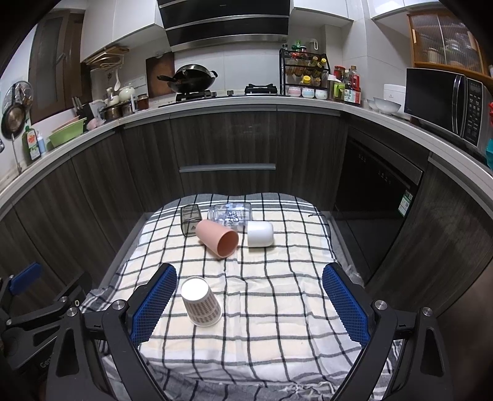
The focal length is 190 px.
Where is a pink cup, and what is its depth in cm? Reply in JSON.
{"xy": [219, 238], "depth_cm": 42.9}
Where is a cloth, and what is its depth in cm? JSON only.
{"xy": [279, 333], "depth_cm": 30.3}
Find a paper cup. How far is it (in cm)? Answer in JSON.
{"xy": [204, 311], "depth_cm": 29.4}
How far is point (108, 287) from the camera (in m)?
0.345
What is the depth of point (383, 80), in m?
0.625
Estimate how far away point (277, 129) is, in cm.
93.9
